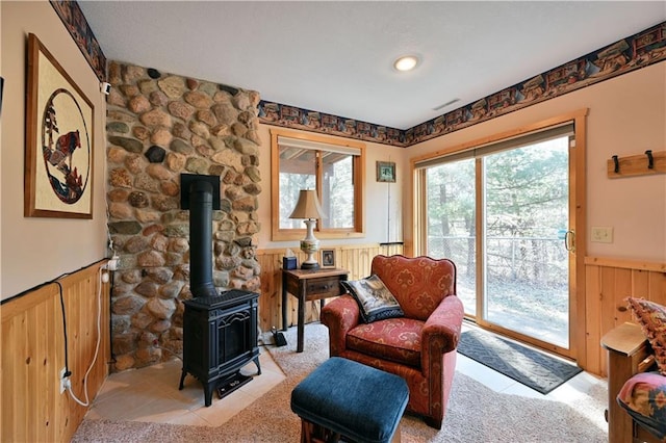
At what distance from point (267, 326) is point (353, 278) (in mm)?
1178

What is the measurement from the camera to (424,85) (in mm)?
2588

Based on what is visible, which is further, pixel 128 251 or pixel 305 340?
pixel 305 340

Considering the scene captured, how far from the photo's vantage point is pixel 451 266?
87.1 inches

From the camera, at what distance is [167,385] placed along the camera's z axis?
6.66 ft

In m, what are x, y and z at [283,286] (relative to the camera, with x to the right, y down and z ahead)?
(-0.53, 0.70, 2.94)

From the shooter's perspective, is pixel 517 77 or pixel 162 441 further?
pixel 517 77

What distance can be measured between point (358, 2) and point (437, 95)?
1509 millimetres

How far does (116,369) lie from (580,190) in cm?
398

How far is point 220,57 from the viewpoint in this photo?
84.9 inches

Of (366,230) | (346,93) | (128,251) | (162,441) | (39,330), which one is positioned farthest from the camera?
(366,230)

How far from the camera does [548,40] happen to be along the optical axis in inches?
76.6

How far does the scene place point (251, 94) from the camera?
8.88 ft

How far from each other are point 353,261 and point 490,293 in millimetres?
1580

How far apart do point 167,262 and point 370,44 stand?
239 centimetres

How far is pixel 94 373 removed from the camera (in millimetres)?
1866

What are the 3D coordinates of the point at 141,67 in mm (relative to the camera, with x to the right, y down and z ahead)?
(-1592, -1282, 2279)

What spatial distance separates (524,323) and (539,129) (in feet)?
6.05

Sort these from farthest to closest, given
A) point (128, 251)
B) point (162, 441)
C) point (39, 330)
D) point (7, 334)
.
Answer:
point (128, 251)
point (162, 441)
point (39, 330)
point (7, 334)

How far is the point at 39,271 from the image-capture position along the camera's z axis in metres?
1.20

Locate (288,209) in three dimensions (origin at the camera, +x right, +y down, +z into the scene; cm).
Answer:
(-51, -14, 318)

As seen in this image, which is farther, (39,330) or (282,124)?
(282,124)

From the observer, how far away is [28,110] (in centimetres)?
112
